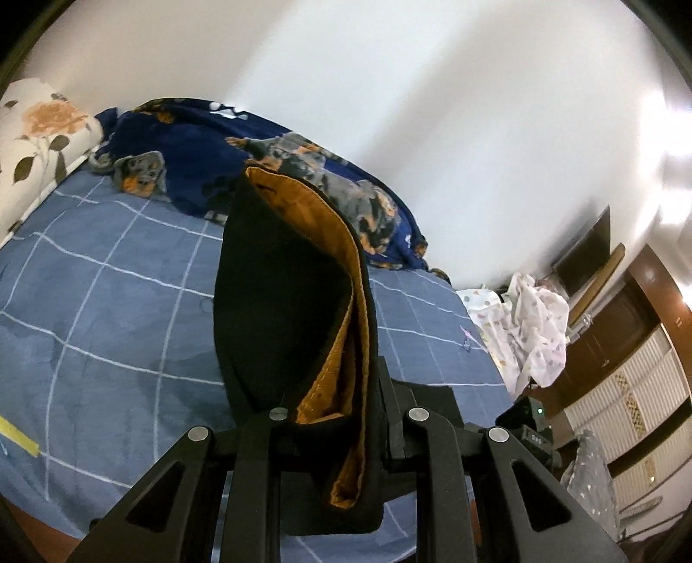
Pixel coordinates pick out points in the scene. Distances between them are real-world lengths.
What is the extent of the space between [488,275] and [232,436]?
127.0cm

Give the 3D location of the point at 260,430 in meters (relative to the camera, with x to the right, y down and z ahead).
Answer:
(-0.026, 0.041, 0.069)

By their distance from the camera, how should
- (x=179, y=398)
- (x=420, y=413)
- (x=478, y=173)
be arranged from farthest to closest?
1. (x=478, y=173)
2. (x=179, y=398)
3. (x=420, y=413)

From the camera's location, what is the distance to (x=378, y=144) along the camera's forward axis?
0.578 m

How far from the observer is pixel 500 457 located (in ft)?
0.169

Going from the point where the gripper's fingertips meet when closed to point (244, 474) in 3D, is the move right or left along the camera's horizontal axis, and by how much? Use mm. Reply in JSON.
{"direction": "left", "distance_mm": 25}

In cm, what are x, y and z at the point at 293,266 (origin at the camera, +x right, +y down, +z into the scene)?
(-2.4, -1.1, 11.8)

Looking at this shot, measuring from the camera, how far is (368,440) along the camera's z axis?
0.220ft

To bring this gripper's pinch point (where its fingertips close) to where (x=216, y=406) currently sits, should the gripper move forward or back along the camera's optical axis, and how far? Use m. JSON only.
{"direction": "forward", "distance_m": 0.100}

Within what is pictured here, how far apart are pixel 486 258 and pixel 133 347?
46.47 inches

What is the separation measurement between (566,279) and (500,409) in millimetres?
1254

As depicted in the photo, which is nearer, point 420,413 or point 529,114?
point 420,413

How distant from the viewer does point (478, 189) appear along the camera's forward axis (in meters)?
0.749

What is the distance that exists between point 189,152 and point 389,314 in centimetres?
48.6

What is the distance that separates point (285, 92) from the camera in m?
0.432

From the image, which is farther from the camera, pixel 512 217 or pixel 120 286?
pixel 512 217

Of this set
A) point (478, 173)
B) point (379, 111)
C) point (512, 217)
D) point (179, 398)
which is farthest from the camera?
point (512, 217)

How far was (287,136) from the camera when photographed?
479 millimetres

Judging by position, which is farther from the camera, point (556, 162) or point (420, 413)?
point (556, 162)

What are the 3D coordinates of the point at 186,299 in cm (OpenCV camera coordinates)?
(-20.0, 0.9, 28.9)

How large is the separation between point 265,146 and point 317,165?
0.119 metres

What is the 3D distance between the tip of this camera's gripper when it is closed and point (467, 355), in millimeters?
605

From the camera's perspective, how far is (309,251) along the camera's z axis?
0.380 ft

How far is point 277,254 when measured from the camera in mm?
120

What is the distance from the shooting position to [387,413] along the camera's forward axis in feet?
0.247

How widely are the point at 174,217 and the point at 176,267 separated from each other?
113 mm

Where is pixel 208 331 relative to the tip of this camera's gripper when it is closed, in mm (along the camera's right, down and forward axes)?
(-163, 11, 151)
